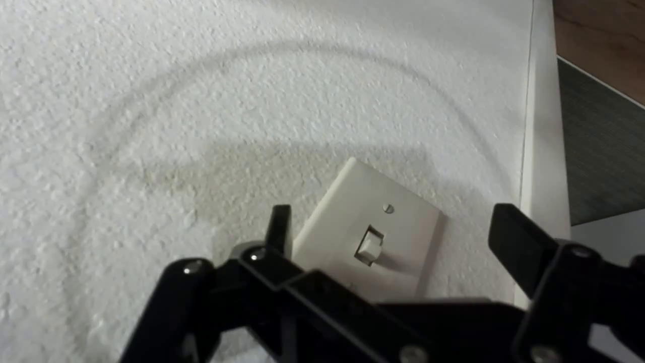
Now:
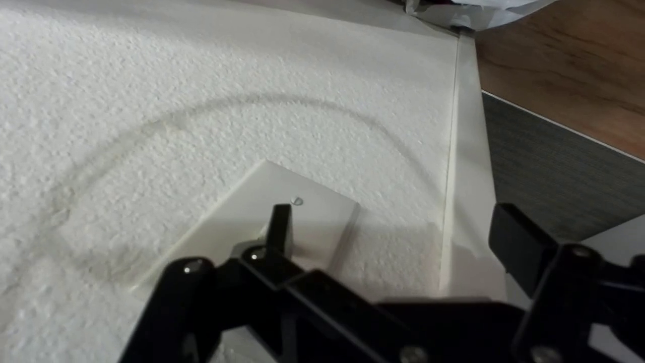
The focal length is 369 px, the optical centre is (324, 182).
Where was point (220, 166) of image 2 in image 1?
[314, 163]
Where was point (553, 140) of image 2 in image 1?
[611, 110]
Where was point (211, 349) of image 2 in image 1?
on the gripper
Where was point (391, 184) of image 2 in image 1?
[469, 187]
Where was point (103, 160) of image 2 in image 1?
[214, 155]
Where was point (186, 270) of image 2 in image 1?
on the gripper
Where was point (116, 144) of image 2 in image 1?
[222, 136]
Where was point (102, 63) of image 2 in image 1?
[195, 34]
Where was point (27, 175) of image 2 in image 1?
[155, 171]
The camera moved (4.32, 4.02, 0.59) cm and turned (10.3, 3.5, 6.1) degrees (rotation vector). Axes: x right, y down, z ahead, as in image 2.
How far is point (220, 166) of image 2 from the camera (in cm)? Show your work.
Match in image 1: (314, 163)
Lens distortion: small
With the camera's turn undone = (314, 163) rotated by (-10.3, -3.5, -6.1) degrees = (293, 232)
Disparity in x = 293 - 220 = 73 px
Pixels from centre = 293 - 324 = -31 px
Depth = (focal length * move right - pixels from centre * move ahead) / disparity = (369 * 4.32 - (-31) * 0.59) / 73 = (1594.08 - (-18.29)) / 73 = 1612.37 / 73 = 22.1 cm
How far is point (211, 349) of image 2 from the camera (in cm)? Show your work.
Match in image 1: it moves with the camera, so can't triangulate
Depth by eye ~ 10.7 cm
